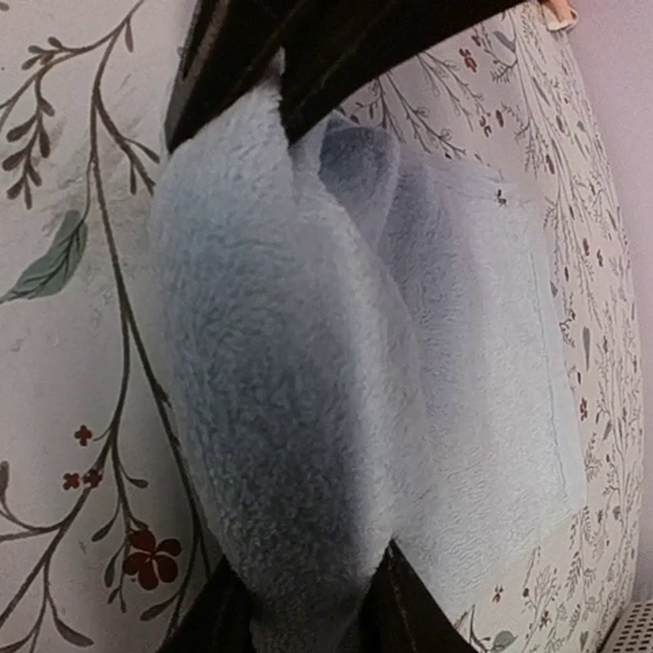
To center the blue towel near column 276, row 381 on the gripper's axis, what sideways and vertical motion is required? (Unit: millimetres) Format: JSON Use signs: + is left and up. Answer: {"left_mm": 6, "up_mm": 50}
